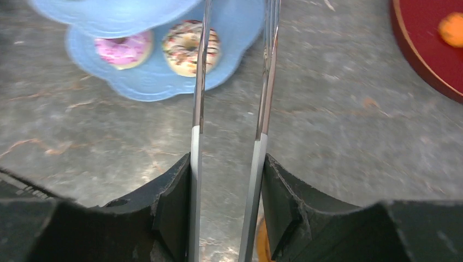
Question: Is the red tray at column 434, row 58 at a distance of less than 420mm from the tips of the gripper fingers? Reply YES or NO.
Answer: YES

